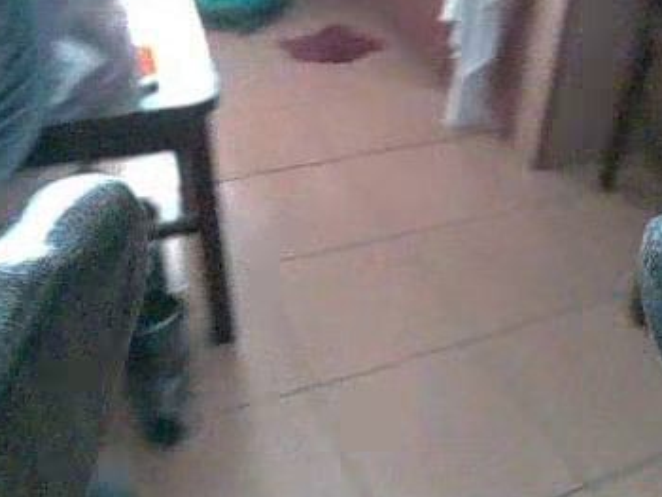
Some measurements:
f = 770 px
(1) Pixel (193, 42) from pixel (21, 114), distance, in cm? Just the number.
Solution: 56.7
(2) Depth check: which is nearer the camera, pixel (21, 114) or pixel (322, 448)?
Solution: pixel (21, 114)
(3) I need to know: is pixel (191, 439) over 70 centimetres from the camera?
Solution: yes
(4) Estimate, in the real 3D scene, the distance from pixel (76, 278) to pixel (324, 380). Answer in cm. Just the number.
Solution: 104.6
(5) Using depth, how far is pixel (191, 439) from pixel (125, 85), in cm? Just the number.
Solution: 46.6
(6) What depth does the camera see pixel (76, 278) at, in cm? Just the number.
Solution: 7.8
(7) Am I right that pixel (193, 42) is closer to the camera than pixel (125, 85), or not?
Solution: no
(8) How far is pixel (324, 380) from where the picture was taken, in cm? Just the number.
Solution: 110.8
